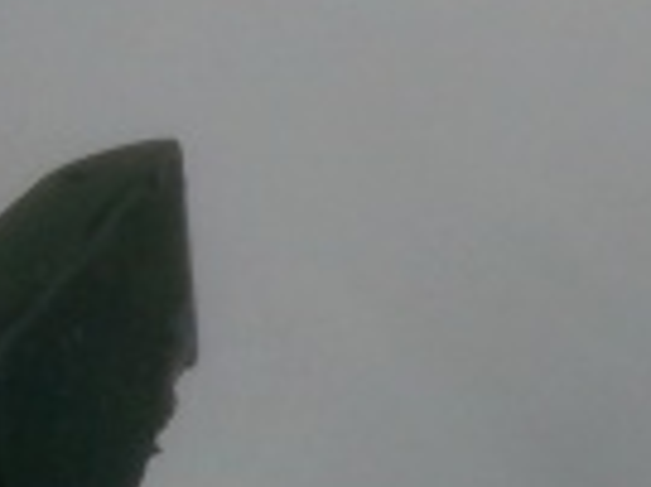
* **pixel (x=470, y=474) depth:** 8.0 inches
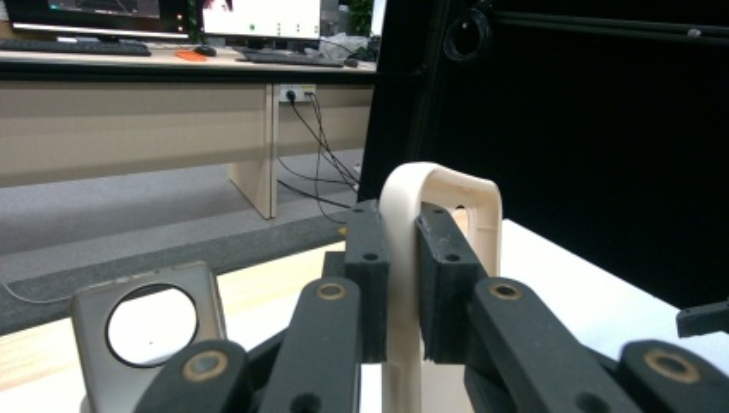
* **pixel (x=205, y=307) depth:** 9.7 inches
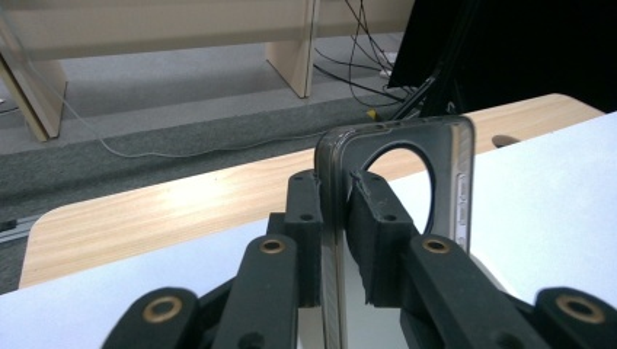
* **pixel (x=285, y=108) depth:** 65.8 inches
